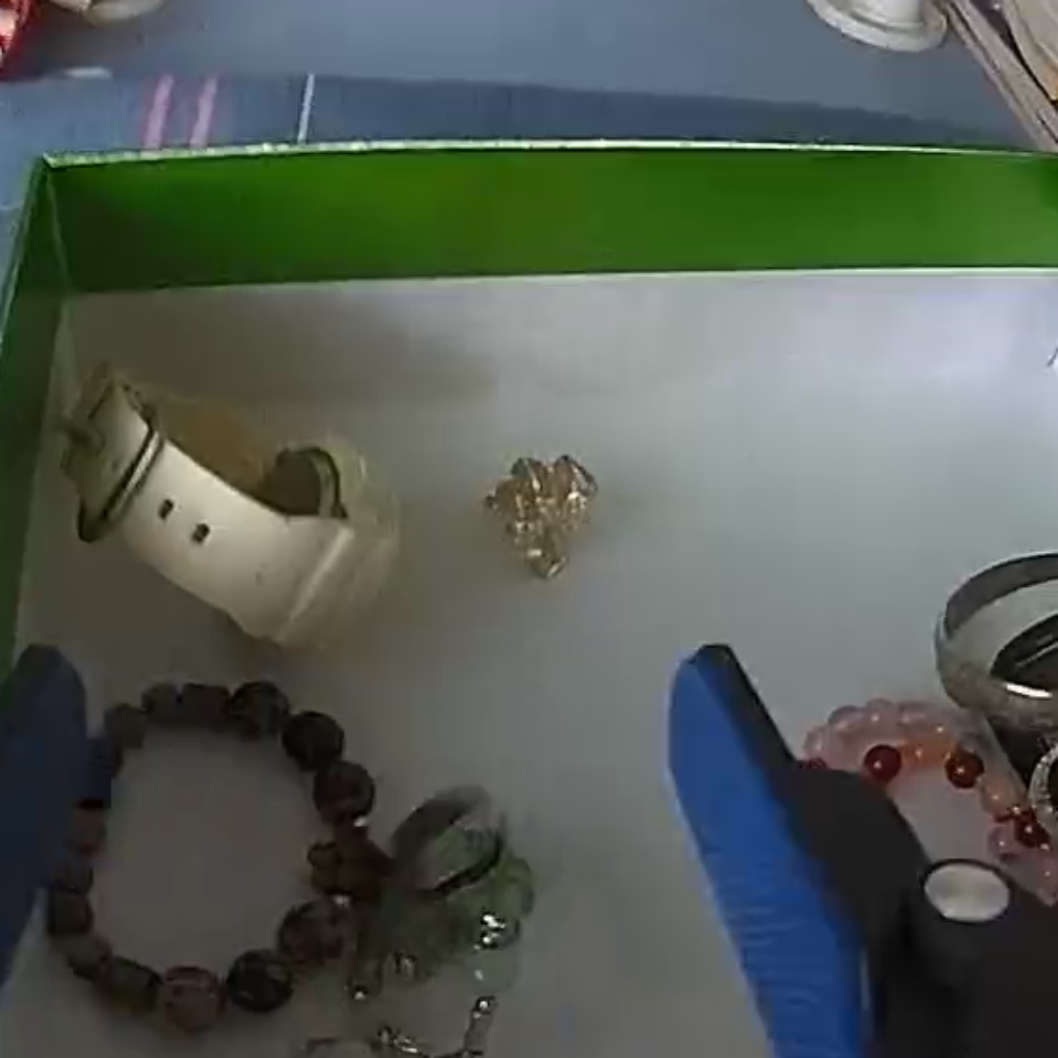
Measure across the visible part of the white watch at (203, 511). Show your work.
True size ≈ 5.9 cm
Edge pixels: (64, 468), (388, 568)
Size in pixels = √((388 − 64)² + (568 − 468)²) = 339 px
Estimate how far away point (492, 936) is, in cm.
18.0
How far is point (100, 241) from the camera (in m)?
0.234
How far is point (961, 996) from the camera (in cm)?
6.2
